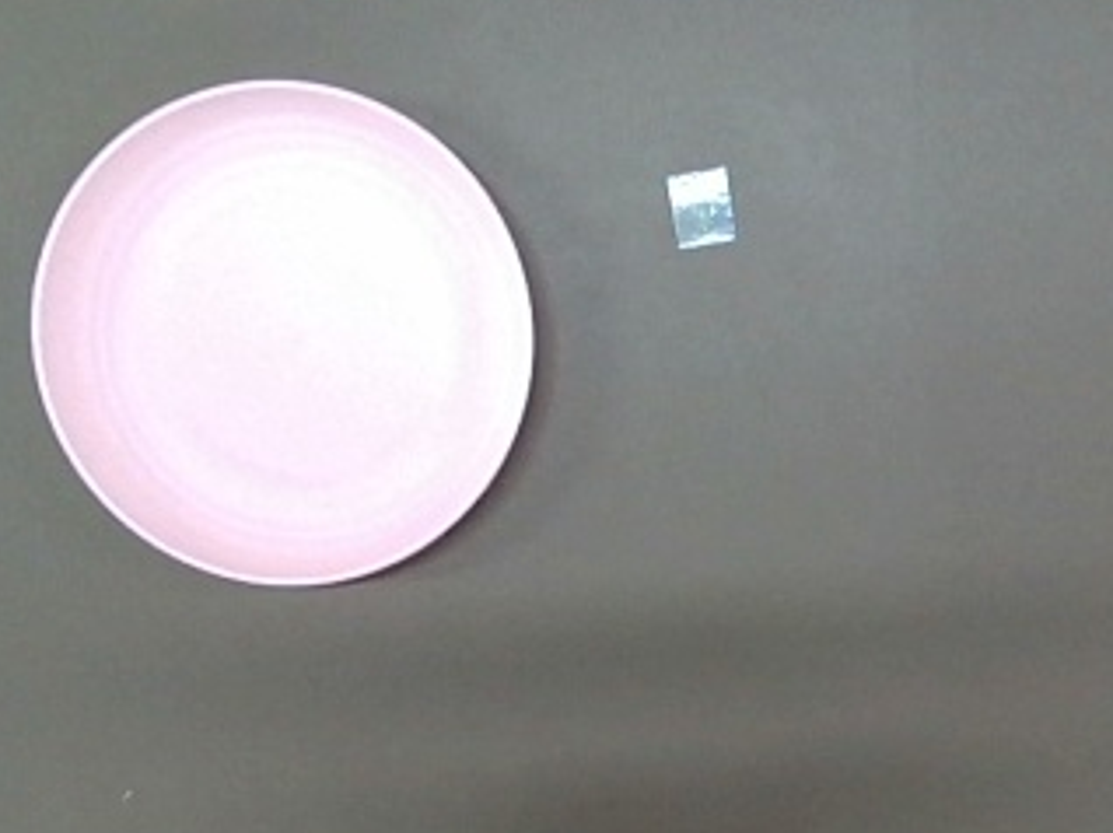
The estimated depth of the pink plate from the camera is 55.3 cm.
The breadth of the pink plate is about 19.6 cm.
